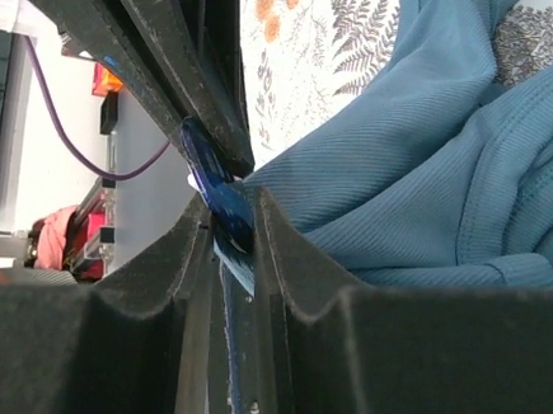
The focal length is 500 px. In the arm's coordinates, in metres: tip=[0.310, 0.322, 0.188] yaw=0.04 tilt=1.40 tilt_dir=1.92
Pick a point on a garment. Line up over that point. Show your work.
Garment: at (440, 182)
Going straight down, the gripper lands at: (520, 233)
Offset right in the image ≈ -0.005 m
Offset up in the image ≈ 0.019 m
Image right, in the arm's axes = (cos(yaw), sin(yaw)) = (cos(0.04), sin(0.04)) = (0.999, 0.040)
Image up, in the arm's axes = (-sin(yaw), cos(yaw)) = (-0.040, 0.999)
Move = offset right × image right + offset up × image up = -0.005 × (0.999, 0.040) + 0.019 × (-0.040, 0.999) = (-0.006, 0.019) m
Target = tip + move = (0.310, 0.322) + (-0.006, 0.019) = (0.304, 0.341) m
Distance to move = √((-0.006)² + 0.019²) = 0.01992 m
Already lined up (within 0.02 m)? 0.01992 < 0.02, so yes
